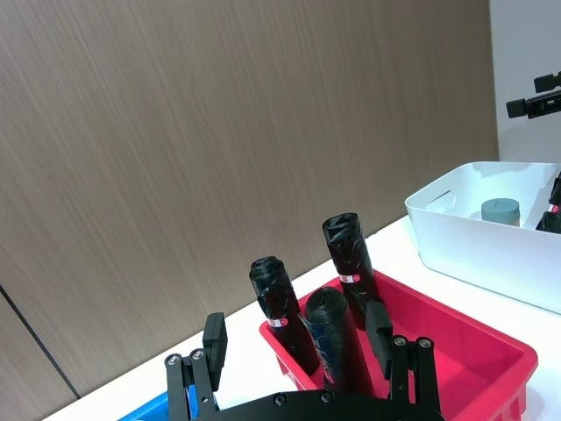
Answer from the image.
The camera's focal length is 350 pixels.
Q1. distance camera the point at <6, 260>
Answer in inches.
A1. 17.6 inches

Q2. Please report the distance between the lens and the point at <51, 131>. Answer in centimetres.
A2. 44.5 centimetres

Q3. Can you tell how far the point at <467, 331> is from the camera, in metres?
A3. 0.350 metres

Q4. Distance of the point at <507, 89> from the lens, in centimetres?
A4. 78.8 centimetres

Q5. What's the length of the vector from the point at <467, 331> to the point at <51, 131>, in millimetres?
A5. 547 millimetres

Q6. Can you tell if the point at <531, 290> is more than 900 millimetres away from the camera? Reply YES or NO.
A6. NO

